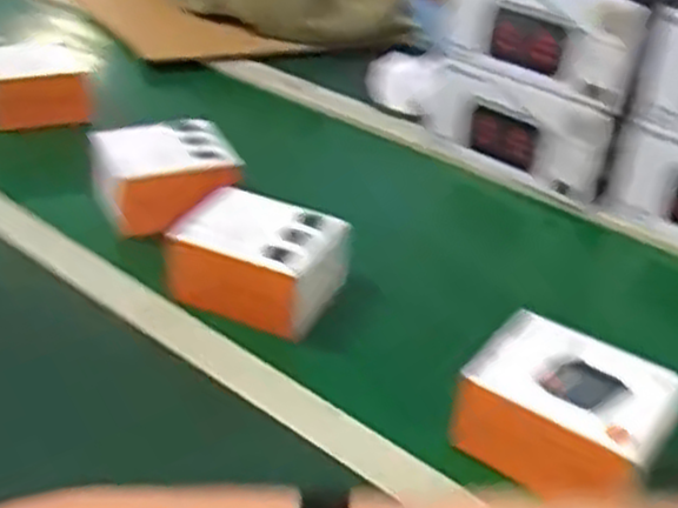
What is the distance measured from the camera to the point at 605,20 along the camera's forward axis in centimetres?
84.0

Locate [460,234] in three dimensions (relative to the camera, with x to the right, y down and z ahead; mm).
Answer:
(134, -22, 1037)

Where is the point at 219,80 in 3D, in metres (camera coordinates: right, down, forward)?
(-0.144, -0.209, 1.102)

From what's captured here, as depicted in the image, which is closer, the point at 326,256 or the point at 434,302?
the point at 326,256

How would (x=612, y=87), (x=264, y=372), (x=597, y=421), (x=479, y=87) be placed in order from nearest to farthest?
(x=597, y=421) < (x=264, y=372) < (x=612, y=87) < (x=479, y=87)

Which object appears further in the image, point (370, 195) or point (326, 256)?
point (370, 195)

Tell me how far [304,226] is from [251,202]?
52 millimetres

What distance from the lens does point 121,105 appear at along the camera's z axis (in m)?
1.060

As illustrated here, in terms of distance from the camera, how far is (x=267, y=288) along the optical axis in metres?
0.718

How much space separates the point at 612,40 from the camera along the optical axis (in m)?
0.843

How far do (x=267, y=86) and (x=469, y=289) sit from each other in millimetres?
333

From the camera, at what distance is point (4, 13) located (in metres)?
1.301

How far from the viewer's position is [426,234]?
1.049m

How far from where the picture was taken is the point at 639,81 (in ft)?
2.749

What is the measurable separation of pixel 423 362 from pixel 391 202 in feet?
0.623

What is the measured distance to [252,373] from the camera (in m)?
0.689

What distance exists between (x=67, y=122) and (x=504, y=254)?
516mm

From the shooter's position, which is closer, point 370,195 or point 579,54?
point 579,54

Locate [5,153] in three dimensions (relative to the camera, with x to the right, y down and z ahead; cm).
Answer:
(-38.1, -11.5, 102.5)

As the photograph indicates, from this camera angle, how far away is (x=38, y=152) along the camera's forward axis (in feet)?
3.364

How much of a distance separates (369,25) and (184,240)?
0.576m

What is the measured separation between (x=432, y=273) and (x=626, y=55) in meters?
0.331

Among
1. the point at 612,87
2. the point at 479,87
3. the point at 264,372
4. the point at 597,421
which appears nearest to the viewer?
the point at 597,421
